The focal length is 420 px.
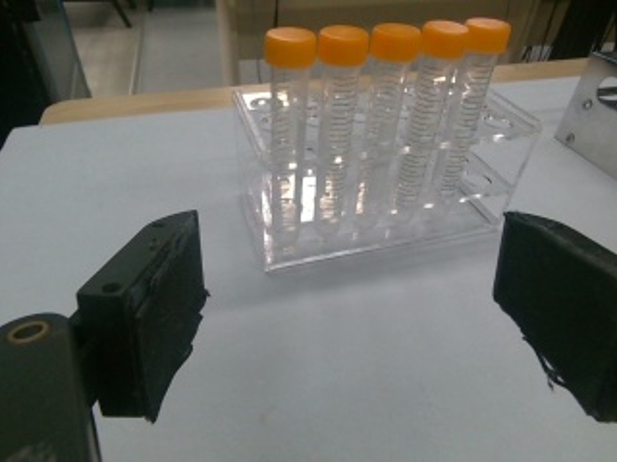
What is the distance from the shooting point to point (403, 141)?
213mm

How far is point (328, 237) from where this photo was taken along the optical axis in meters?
0.236

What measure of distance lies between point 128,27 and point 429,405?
3.388 metres

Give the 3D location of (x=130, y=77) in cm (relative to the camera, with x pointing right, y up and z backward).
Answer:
(-95.0, 81.8, -221.7)

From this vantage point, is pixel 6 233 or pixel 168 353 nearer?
pixel 168 353

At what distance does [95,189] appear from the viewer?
287mm

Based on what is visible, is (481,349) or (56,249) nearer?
(481,349)

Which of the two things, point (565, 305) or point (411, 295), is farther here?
point (411, 295)

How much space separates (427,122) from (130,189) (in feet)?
0.659

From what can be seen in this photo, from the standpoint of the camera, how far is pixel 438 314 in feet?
0.703

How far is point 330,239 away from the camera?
23.7cm

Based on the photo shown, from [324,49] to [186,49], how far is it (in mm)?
2763

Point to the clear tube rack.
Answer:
(384, 222)

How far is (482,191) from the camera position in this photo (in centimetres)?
24.9

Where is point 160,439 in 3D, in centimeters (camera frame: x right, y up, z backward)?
(-5.7, -8.1, -16.2)

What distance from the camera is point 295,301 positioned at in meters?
0.218

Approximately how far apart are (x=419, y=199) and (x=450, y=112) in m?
0.050

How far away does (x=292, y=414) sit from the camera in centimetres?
17.2
